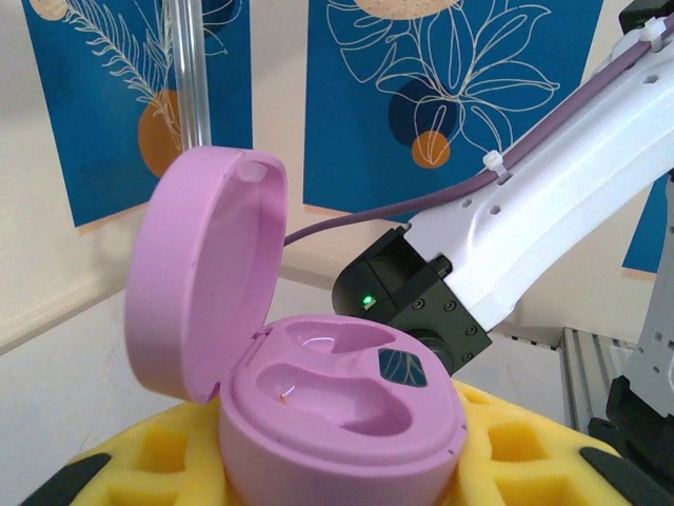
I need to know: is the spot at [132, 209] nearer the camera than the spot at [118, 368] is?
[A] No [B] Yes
A
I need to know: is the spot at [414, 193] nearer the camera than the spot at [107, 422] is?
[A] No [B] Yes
A
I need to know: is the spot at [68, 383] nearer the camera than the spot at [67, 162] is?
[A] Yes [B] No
A
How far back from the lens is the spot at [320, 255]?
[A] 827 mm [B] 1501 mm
A
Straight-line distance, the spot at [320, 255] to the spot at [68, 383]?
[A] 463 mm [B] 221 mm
A
